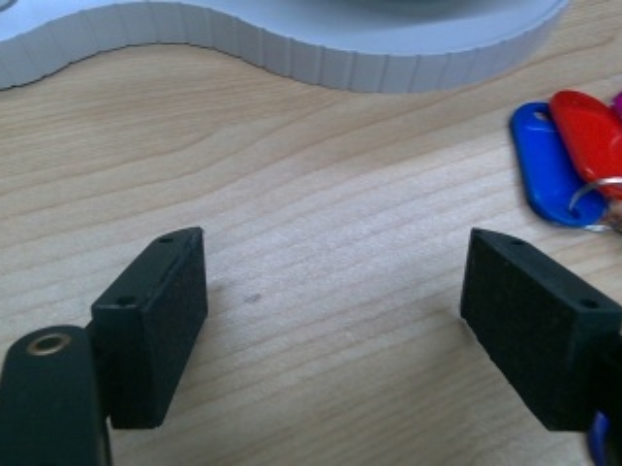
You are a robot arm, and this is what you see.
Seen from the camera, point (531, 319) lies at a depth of 7.2 centimeters.
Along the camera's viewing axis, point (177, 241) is 8.3 centimeters out.
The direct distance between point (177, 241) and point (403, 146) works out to 8.0 centimeters.
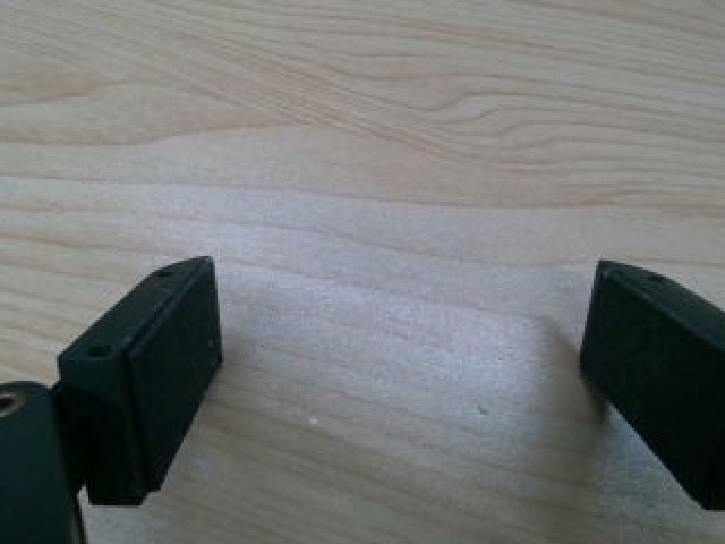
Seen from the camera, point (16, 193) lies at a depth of 12.1 centimeters.
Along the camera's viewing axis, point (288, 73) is 14.0 centimeters out.
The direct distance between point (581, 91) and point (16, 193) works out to 15.2 centimeters.
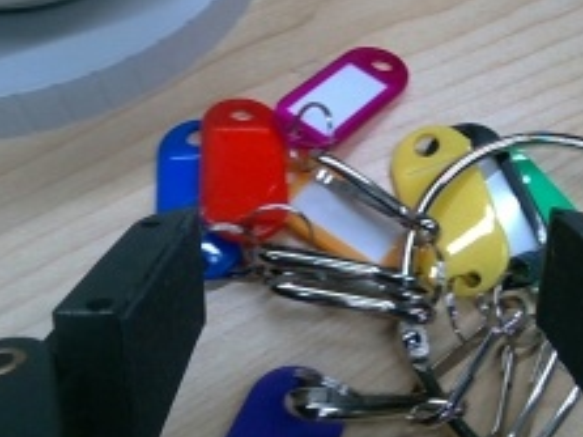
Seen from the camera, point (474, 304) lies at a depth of 13.6 centimeters.
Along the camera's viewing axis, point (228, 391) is 12.6 centimeters out.
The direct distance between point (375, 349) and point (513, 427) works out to 3.5 centimeters.
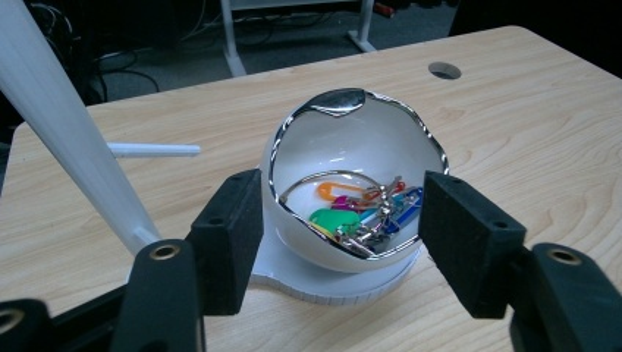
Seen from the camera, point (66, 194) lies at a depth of 29.6 centimeters.
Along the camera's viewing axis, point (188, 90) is 41.0 centimeters out.
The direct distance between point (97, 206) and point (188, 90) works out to 28.7 centimeters.
